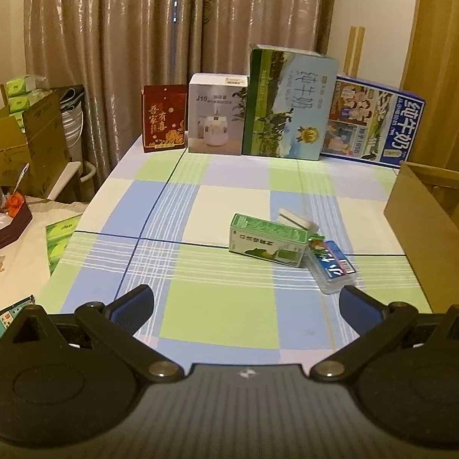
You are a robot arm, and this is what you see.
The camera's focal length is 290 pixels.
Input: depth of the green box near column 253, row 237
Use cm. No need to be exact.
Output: 41 cm
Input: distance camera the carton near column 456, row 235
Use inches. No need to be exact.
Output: 13 in
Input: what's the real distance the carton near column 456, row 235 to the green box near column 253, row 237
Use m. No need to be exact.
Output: 0.30 m
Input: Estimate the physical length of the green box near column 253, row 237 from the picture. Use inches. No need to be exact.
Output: 4 in
